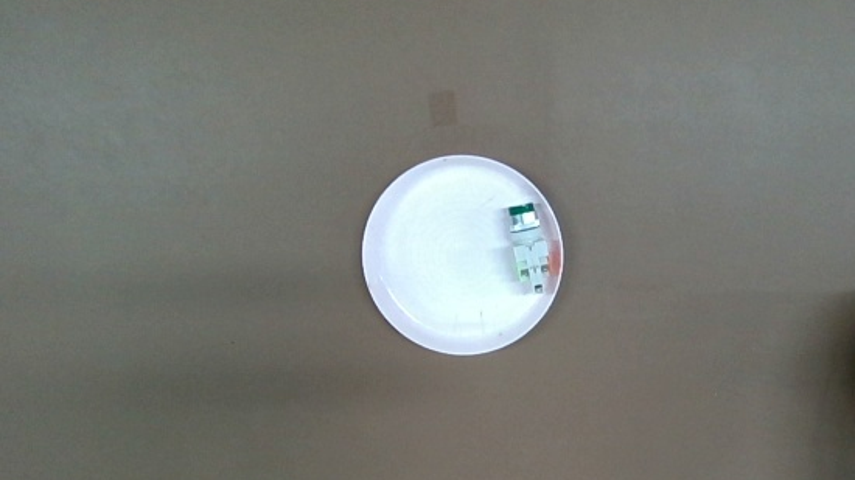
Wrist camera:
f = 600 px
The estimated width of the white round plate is 19 centimetres.
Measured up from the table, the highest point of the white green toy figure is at 4 centimetres.
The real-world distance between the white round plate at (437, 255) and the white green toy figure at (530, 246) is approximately 9 centimetres.
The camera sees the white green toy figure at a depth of 54 centimetres.
